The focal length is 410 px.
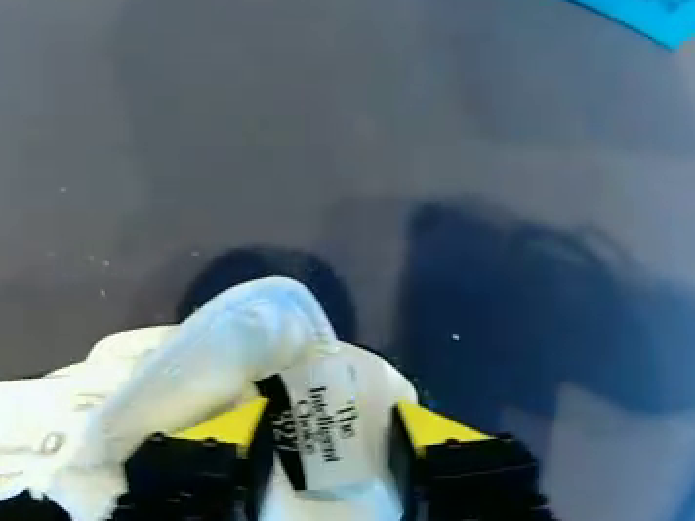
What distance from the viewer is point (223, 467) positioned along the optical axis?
0.079 meters

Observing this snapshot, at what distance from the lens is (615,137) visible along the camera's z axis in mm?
245

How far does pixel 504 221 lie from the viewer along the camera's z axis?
7.86 inches

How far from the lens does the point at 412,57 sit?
20.0 cm

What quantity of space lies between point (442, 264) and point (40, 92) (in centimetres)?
20.8

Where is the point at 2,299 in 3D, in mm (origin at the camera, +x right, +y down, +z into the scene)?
(-143, 17, 126)

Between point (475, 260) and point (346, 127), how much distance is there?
0.087 m

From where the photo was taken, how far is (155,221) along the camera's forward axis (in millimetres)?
152

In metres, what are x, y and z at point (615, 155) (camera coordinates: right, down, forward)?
(0.192, -0.074, 0.241)

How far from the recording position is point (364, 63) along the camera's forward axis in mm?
191

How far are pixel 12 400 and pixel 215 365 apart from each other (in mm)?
87

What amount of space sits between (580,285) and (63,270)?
259 millimetres

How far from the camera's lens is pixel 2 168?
0.133m

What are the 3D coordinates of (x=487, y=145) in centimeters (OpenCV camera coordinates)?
(7.5, -6.1, 20.4)

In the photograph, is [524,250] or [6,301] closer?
[6,301]

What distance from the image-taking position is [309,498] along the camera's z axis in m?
0.108

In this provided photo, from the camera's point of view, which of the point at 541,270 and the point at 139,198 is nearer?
the point at 139,198

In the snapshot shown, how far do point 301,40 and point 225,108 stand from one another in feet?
0.182

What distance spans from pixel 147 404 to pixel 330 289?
0.293 feet

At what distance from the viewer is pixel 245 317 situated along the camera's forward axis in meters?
0.109

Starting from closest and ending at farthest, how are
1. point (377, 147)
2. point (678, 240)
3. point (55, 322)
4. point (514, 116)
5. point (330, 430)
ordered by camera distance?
point (330, 430) < point (55, 322) < point (377, 147) < point (514, 116) < point (678, 240)

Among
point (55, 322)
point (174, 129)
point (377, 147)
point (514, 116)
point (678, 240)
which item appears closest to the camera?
point (55, 322)

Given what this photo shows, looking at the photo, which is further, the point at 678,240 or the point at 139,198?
the point at 678,240
